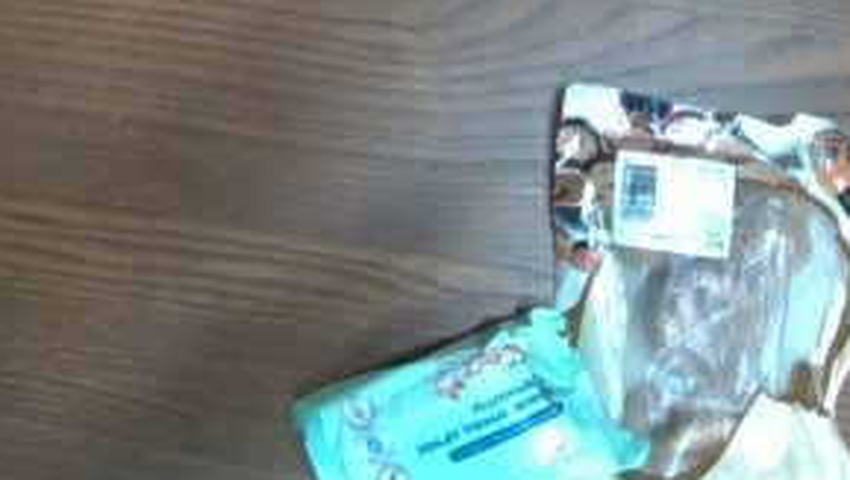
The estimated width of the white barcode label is 0.047 m.
